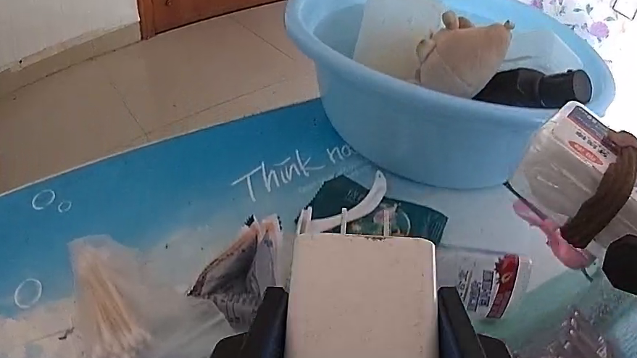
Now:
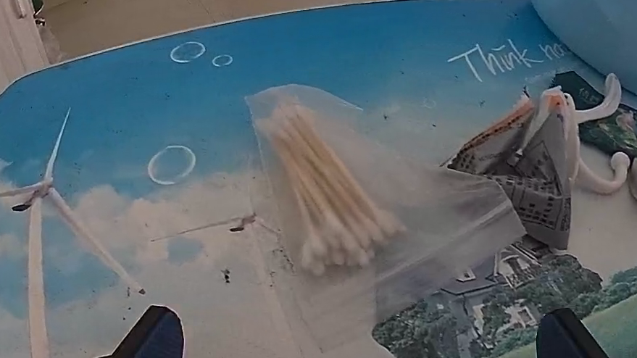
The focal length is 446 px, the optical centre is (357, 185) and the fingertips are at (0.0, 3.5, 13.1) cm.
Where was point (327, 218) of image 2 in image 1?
[104, 333]
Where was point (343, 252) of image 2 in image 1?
[115, 355]
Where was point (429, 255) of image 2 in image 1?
[168, 352]
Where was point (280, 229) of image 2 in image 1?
[85, 337]
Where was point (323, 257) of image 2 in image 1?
out of view
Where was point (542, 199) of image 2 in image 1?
[247, 311]
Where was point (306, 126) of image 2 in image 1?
[97, 269]
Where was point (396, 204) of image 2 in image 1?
[153, 318]
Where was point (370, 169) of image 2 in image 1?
[136, 295]
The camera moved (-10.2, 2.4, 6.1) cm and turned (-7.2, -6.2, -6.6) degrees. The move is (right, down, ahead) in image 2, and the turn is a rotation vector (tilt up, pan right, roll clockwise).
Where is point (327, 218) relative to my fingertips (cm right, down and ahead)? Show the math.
Match in image 1: (104, 333)
Lens distortion: too large to triangulate
Estimated depth ≈ 14.8 cm
Right of the camera = (x - centre x) · depth / focal length = (327 - 357) · 14.8 / 446 = -1.0 cm
Down from the camera = (y - centre y) · depth / focal length = (218 - 185) · 14.8 / 446 = 1.1 cm
Offset = (right, down, depth) - fingertips = (-1.0, 1.1, 14.8) - (0.0, 3.5, 13.1) = (-1.0, -2.4, 1.7) cm
Would the fingertips close on that exact spot? no
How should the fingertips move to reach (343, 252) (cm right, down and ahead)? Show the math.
Match in image 1: (115, 355)
Lens distortion: too large to triangulate
Estimated depth ≈ 14.7 cm
Right of the camera = (x - centre x) · depth / focal length = (343 - 357) · 14.7 / 446 = -0.5 cm
Down from the camera = (y - centre y) · depth / focal length = (252 - 185) · 14.7 / 446 = 2.2 cm
Offset = (right, down, depth) - fingertips = (-0.5, 2.2, 14.7) - (0.0, 3.5, 13.1) = (-0.5, -1.3, 1.6) cm
Would the fingertips close on that exact spot? no
